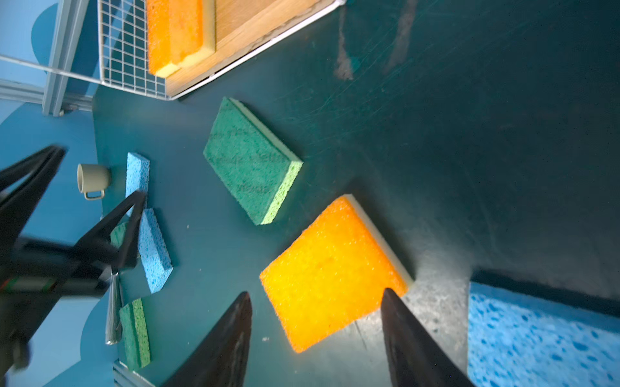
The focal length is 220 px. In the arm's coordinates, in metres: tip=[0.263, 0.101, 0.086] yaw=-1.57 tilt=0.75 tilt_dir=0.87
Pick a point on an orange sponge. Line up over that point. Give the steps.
Orange sponge: at (331, 268)
Where the gripper would land: (365, 263)
Error right in the picture ≈ -0.026 m
Error up in the picture ≈ -0.009 m
Picture right, in the arm's axes = (cos(yaw), sin(yaw)) = (cos(-1.57), sin(-1.57)) = (0.001, -1.000)
Picture up, in the arm's axes = (-sin(yaw), cos(yaw)) = (1.000, 0.001)
Move = error right × picture right + error up × picture up = -0.026 × (0.001, -1.000) + (-0.009) × (1.000, 0.001) = (-0.009, 0.026) m
Target = tip + move = (0.263, 0.101) + (-0.009, 0.026) = (0.254, 0.127) m
Distance to move = √((-0.009)² + 0.026²) = 0.028 m
Lined up to begin with (within 0.02 m)? 0.028 ≥ 0.02, so no
